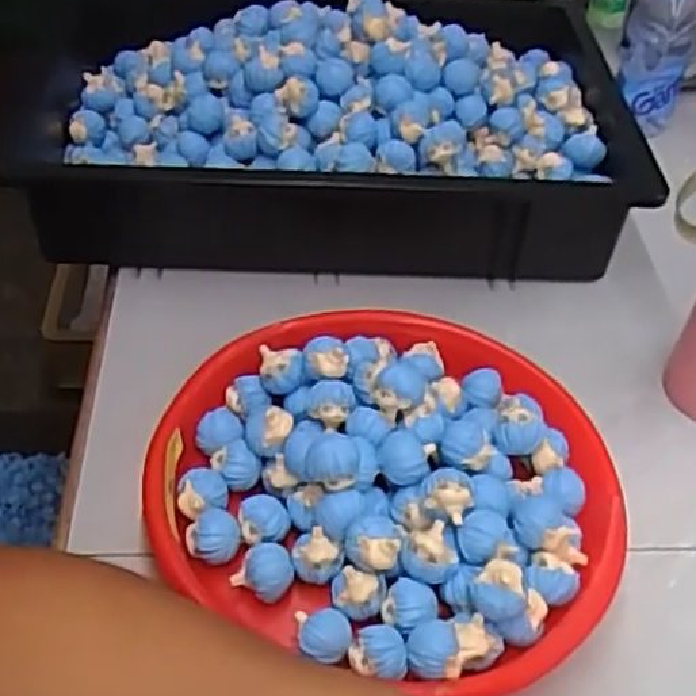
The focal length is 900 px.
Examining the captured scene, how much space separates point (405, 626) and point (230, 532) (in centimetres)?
10.2

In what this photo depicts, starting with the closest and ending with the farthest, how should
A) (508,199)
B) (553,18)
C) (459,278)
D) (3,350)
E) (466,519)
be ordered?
(466,519)
(508,199)
(459,278)
(553,18)
(3,350)

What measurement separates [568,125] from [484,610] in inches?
15.81

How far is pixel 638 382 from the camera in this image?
2.005 ft

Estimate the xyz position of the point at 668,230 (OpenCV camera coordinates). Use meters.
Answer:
(0.226, -0.083, 0.641)

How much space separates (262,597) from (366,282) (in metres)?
0.275

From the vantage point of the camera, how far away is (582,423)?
20.69 inches

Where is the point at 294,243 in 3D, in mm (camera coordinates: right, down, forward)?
(-38, -74, 627)

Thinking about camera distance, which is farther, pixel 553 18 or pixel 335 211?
pixel 553 18

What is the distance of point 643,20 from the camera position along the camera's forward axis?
0.762m

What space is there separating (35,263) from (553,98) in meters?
1.240

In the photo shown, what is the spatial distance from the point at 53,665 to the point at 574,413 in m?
0.316

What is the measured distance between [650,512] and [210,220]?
0.333 metres

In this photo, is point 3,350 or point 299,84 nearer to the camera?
point 299,84

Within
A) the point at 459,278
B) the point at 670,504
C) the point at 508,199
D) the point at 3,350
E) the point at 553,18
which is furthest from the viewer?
the point at 3,350

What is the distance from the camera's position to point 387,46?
63.7 cm

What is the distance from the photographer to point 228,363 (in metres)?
0.538

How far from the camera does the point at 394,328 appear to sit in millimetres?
575

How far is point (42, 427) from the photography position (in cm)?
135.9

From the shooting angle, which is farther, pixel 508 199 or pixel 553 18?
pixel 553 18

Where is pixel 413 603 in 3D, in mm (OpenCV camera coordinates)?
(32, 125, 446)

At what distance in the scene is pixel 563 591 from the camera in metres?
0.455

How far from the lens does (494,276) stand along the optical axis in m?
0.657
